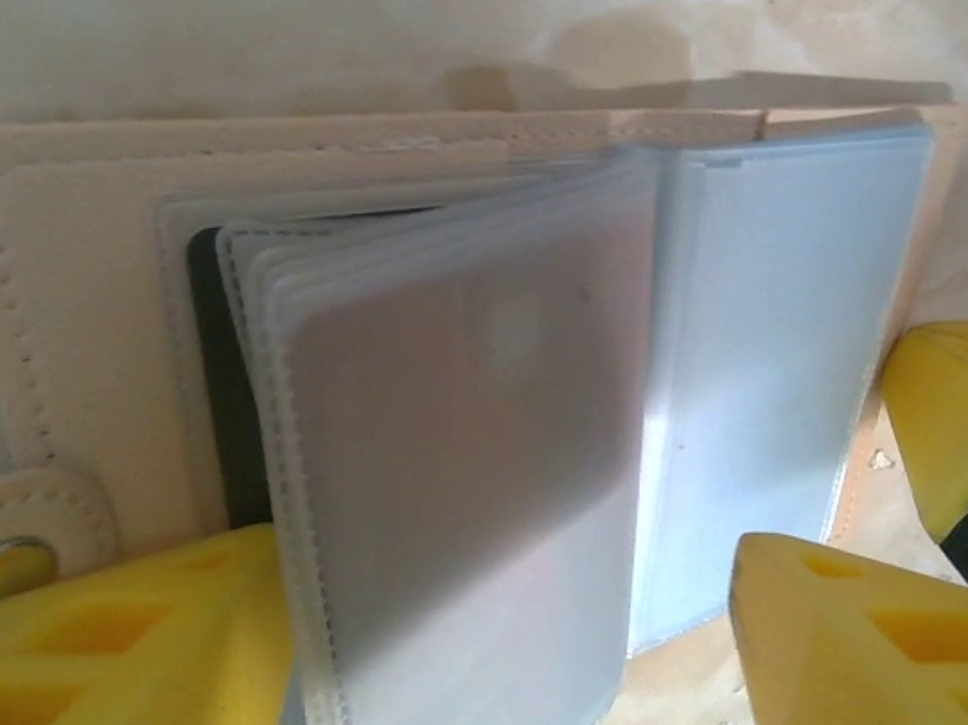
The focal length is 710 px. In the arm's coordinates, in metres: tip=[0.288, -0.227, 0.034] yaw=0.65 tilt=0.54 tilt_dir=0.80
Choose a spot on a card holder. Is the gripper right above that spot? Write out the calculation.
Card holder: at (58, 282)
Going straight down, the gripper lands at: (503, 545)
Error right in the picture ≈ -0.045 m
Error up in the picture ≈ 0.042 m
Picture right, in the arm's axes = (cos(yaw), sin(yaw)) = (cos(0.65), sin(0.65)) = (0.796, 0.605)
Picture up, in the arm's axes = (-sin(yaw), cos(yaw)) = (-0.605, 0.796)
Move = error right · picture right + error up · picture up = -0.045 · (0.796, 0.605) + 0.042 · (-0.605, 0.796) = (-0.061, 0.006) m
New position = tip + move = (0.288, -0.227) + (-0.061, 0.006) = (0.227, -0.221) m
Length of the move = √((-0.061)² + 0.006²) = 0.061 m
Lined up (within 0.02 m)? 0.061 ≥ 0.02, so no
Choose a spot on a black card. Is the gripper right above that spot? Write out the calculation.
Black card: at (220, 390)
Going straight down, the gripper lands at: (503, 545)
Error right in the picture ≈ -0.031 m
Error up in the picture ≈ 0.026 m
Picture right, in the arm's axes = (cos(yaw), sin(yaw)) = (cos(0.65), sin(0.65)) = (0.796, 0.605)
Picture up, in the arm's axes = (-sin(yaw), cos(yaw)) = (-0.605, 0.796)
Move = error right · picture right + error up · picture up = -0.031 · (0.796, 0.605) + 0.026 · (-0.605, 0.796) = (-0.040, 0.002) m
New position = tip + move = (0.288, -0.227) + (-0.040, 0.002) = (0.248, -0.225) m
Length of the move = √((-0.040)² + 0.002²) = 0.040 m
Lined up (within 0.02 m)? 0.040 ≥ 0.02, so no
